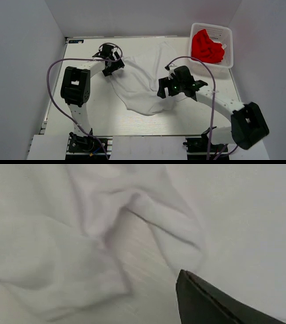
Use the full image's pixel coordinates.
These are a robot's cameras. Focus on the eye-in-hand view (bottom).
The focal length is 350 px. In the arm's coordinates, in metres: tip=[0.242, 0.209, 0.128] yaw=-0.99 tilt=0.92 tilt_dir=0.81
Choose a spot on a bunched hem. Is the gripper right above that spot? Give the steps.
Bunched hem: pixel (72, 274)
Where the gripper would land: (133, 262)
Error right in the picture ≈ -0.048 m
Error up in the picture ≈ -0.010 m
Picture right, in the arm's axes = (cos(yaw), sin(yaw)) = (cos(-0.99), sin(-0.99)) = (0.549, -0.836)
Picture up, in the arm's axes = (-sin(yaw), cos(yaw)) = (0.836, 0.549)
Move = error right × picture right + error up × picture up = -0.048 × (0.549, -0.836) + (-0.010) × (0.836, 0.549) = (-0.035, 0.035) m
Goal = tip + move = (0.242, 0.209) + (-0.035, 0.035) = (0.207, 0.244) m
Length of the move = √((-0.035)² + 0.035²) = 0.049 m
Lined up (within 0.02 m)? 0.049 ≥ 0.02, so no
